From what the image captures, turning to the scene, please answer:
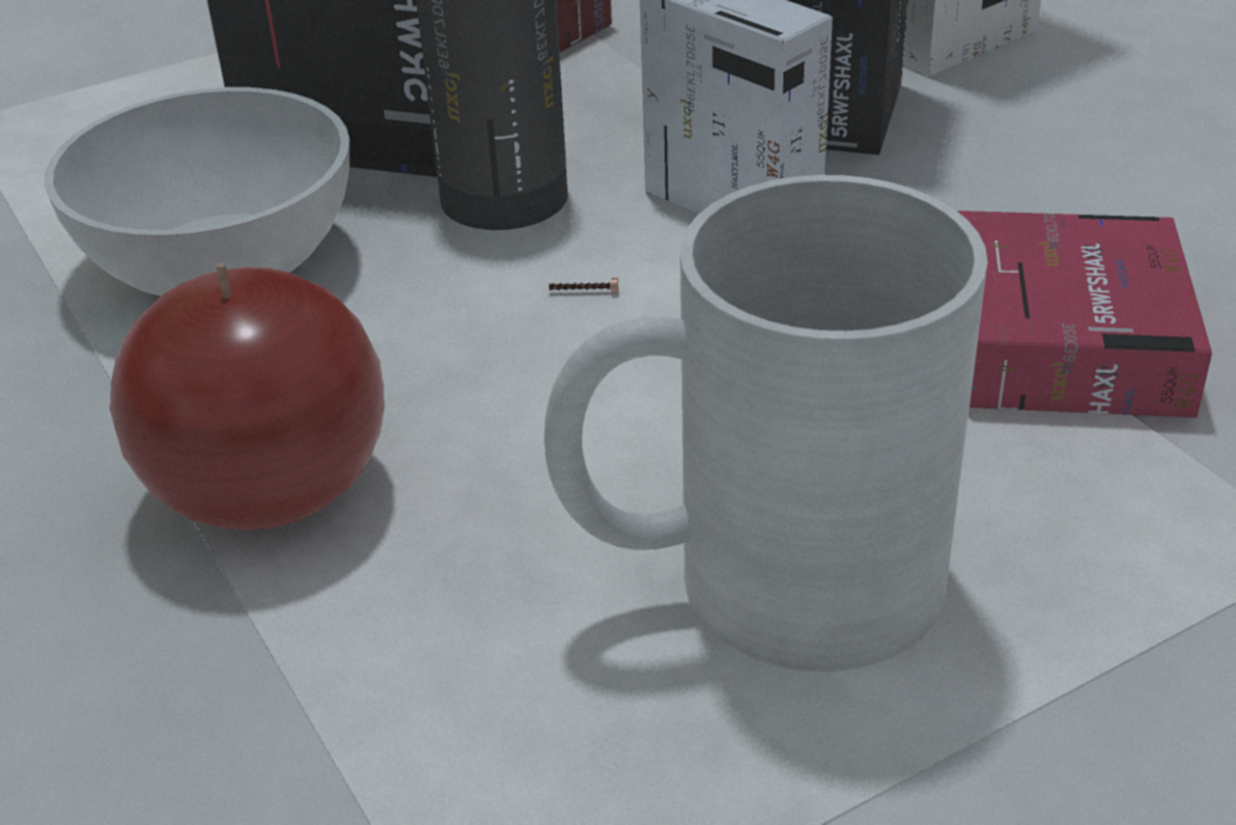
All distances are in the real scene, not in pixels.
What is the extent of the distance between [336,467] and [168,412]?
0.048 meters

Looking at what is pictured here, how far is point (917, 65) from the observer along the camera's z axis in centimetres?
70.1

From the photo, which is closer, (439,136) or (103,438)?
(103,438)

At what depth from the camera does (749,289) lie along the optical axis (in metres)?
0.431

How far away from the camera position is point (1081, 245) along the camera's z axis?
21.20 inches

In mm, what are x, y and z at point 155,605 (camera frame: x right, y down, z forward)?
(-131, 55, 457)

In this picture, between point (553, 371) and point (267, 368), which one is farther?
point (553, 371)

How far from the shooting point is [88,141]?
589mm

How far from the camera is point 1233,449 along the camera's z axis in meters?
0.495

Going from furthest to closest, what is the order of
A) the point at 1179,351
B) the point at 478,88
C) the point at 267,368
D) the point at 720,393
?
the point at 478,88, the point at 1179,351, the point at 267,368, the point at 720,393

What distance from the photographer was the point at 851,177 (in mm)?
418

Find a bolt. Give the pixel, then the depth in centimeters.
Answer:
(585, 286), 57.2 centimeters

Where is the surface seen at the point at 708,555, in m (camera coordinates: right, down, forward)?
(0.024, 0.038, 0.425)

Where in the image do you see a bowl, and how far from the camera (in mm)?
(201,184), 618 mm

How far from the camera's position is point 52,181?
1.834 feet

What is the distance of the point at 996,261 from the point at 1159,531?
112 mm

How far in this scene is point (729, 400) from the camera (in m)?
0.385

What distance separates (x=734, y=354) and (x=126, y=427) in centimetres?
18.0

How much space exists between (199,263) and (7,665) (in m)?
0.156
